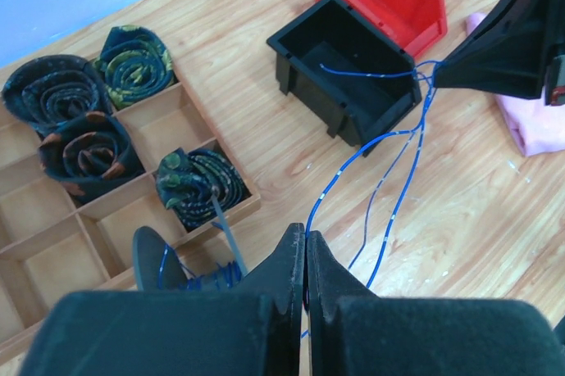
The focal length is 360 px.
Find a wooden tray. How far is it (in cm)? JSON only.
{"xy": [42, 246], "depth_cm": 38.5}
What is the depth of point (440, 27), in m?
0.509
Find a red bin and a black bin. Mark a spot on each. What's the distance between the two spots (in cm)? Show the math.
Red bin: at (407, 13), depth: about 53.8 cm
Black bin: at (353, 56), depth: about 50.1 cm
Offset in the image plane: about 11.8 cm
Depth offset = 53.8 - 50.1 = 3.7 cm
Total distance = sqrt(offset in the image plane^2 + depth offset^2) = sqrt(11.8^2 + 3.7^2) = 12.4 cm
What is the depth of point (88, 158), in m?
0.384
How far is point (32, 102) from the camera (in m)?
0.396
